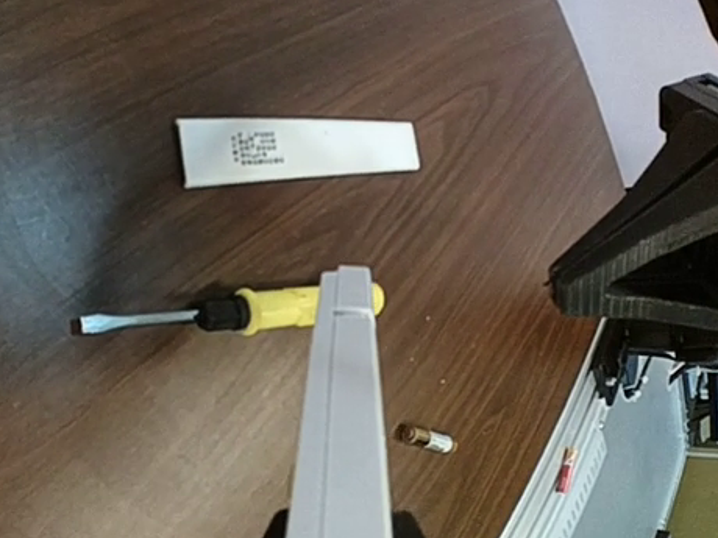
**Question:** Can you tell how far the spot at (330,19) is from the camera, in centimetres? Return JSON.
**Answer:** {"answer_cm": 26.9}

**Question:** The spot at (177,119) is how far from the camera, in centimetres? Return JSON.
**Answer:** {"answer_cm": 20.4}

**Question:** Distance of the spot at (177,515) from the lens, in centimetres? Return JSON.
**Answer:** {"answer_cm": 19.2}

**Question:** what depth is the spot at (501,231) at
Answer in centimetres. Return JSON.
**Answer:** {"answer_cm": 37.7}

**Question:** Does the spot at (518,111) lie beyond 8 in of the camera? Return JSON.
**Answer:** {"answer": true}

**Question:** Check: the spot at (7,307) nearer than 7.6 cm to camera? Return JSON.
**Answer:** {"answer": false}

